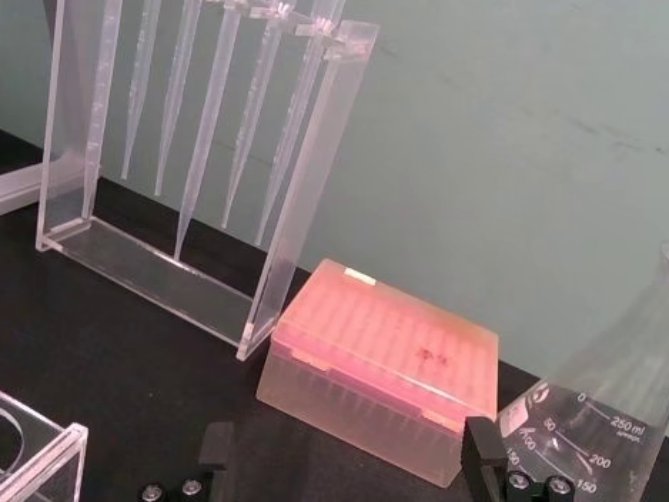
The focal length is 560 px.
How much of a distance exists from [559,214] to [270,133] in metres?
0.36

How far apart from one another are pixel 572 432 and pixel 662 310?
2.72 inches

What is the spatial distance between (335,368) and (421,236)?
452mm

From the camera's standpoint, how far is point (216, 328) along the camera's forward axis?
33.0 cm

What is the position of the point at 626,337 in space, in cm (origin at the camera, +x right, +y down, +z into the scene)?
(13.3, 4.0, 26.1)

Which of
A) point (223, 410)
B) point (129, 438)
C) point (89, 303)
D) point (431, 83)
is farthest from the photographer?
point (431, 83)

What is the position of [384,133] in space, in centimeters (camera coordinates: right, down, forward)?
(5.8, -13.9, 67.1)

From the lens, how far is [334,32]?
256 millimetres

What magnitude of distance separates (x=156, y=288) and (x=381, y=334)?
0.15 meters

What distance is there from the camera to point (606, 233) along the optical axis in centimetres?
64.5

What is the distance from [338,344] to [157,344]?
105mm

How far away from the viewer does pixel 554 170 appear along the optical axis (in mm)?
636

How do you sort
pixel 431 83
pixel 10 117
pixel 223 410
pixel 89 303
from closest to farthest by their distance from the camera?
pixel 223 410
pixel 89 303
pixel 431 83
pixel 10 117

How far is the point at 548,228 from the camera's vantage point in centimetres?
66.1

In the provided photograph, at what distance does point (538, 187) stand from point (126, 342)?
503 millimetres

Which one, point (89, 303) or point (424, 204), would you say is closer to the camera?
point (89, 303)

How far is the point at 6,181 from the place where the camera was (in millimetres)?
375

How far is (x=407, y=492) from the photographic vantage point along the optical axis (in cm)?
27.4

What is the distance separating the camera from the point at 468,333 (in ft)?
1.06

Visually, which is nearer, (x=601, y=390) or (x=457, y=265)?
(x=601, y=390)

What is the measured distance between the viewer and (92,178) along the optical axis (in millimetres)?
340

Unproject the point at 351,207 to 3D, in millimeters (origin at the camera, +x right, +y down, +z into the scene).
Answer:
(21, -55, 717)

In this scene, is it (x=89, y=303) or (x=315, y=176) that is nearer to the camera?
(x=315, y=176)
